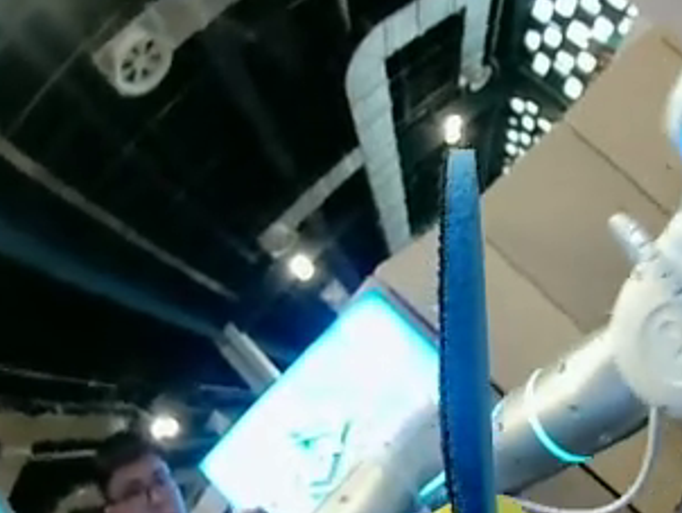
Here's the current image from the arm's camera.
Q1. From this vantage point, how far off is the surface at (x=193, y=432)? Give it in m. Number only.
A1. 7.015

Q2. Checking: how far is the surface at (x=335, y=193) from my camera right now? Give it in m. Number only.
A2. 6.575

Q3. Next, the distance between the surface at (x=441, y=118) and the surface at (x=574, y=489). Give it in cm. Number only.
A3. 569.6

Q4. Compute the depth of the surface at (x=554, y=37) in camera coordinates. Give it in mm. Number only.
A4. 5174

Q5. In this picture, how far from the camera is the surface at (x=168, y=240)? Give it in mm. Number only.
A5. 5637

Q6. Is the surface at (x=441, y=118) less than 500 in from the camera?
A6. yes

